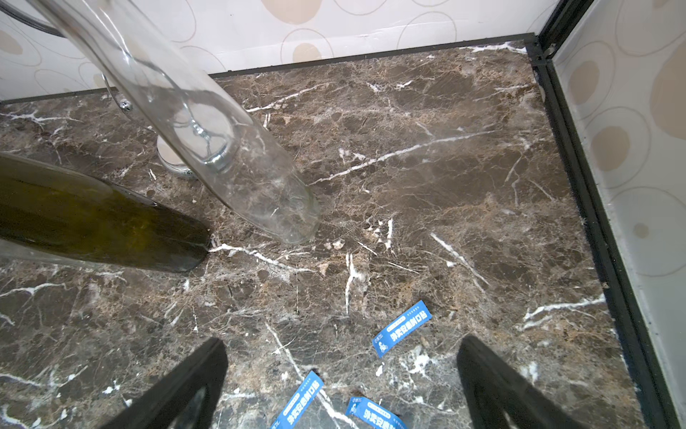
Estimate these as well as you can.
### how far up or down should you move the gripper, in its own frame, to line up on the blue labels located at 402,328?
down: 15.2 centimeters

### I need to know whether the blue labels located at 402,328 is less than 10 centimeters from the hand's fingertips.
nope

